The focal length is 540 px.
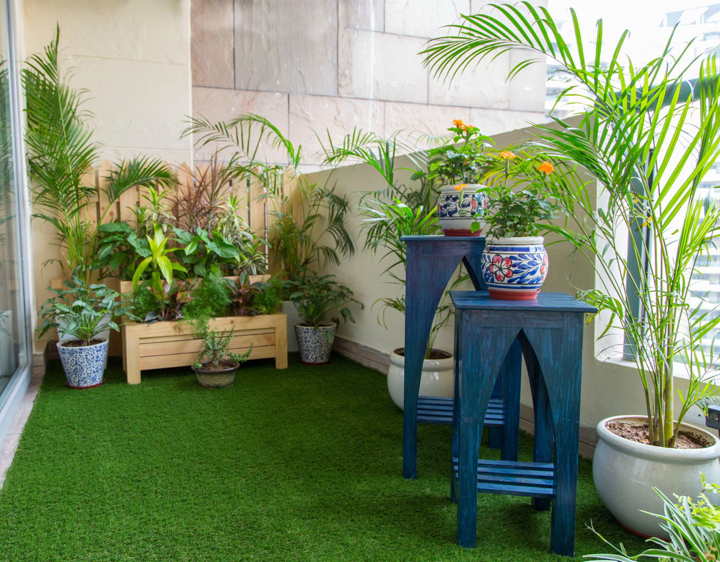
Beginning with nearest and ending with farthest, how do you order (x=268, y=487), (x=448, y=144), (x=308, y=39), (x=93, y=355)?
(x=268, y=487) < (x=448, y=144) < (x=93, y=355) < (x=308, y=39)

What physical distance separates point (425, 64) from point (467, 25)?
3248mm

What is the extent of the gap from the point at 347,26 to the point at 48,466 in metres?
4.17

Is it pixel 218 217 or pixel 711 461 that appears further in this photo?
pixel 218 217

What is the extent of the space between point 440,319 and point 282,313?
127 centimetres

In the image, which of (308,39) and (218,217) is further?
(308,39)

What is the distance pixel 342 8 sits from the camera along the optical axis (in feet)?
15.7

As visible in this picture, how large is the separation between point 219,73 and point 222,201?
1.16 meters

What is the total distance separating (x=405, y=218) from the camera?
7.89 ft

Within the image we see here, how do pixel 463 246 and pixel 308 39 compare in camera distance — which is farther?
pixel 308 39

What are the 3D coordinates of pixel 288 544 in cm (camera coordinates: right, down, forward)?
(-22, 83, 169)

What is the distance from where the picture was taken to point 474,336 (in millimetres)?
1707

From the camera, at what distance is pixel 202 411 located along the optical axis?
2.89m

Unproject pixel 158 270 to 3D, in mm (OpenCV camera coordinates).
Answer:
(-1334, -67, 3561)

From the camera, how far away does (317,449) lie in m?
2.41

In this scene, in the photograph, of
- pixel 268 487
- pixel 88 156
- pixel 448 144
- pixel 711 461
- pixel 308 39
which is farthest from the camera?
pixel 308 39

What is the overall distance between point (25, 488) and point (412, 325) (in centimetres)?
160

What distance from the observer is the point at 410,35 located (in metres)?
5.09

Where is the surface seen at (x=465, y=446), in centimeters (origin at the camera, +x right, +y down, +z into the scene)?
(34, 53, 173)

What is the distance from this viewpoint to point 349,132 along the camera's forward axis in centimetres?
493

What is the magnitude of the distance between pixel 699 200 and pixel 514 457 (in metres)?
1.18

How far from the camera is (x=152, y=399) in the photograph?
10.1ft

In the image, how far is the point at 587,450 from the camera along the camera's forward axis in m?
2.34
